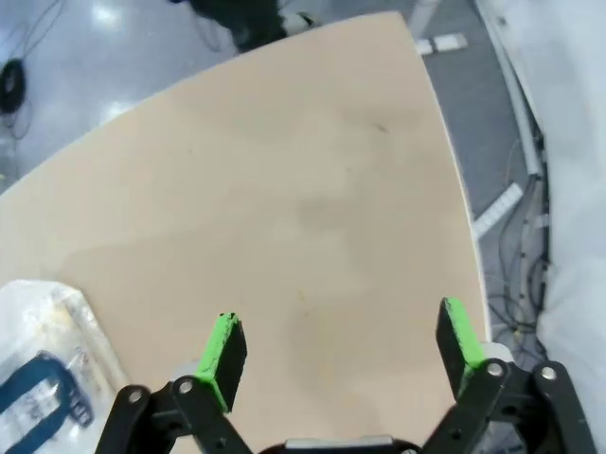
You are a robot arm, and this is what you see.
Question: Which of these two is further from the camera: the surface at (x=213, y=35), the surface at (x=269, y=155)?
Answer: surface at (x=213, y=35)

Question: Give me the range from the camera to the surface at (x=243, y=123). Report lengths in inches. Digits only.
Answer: 14.6

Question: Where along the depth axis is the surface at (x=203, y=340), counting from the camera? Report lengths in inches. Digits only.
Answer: 15.8

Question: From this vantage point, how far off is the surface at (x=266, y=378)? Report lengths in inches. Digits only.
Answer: 15.6

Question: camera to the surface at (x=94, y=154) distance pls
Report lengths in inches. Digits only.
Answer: 15.5

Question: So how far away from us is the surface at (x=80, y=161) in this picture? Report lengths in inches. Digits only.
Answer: 15.6

